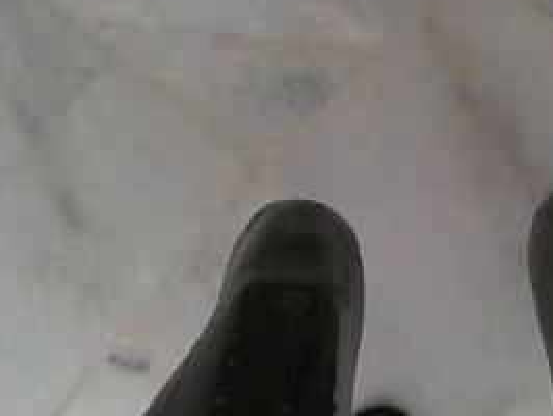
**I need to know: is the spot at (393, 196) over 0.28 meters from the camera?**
yes

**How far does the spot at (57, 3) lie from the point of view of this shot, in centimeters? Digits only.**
72.8

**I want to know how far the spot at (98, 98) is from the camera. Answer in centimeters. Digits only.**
71.3

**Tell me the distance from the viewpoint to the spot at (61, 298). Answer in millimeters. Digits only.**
698

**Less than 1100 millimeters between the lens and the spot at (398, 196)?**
yes

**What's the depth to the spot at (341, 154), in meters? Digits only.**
0.684

